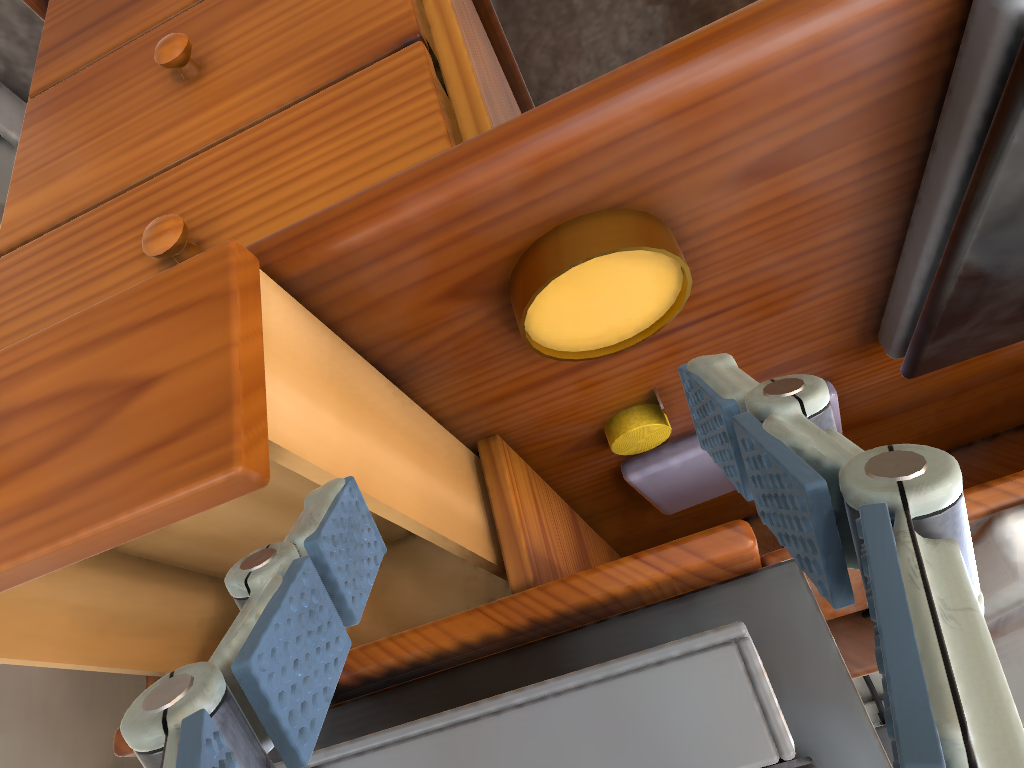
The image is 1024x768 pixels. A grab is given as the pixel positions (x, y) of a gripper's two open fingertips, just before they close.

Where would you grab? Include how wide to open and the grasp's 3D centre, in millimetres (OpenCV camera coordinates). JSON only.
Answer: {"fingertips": [[504, 315], [688, 241]], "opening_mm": 90, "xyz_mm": [38, -48, 317]}

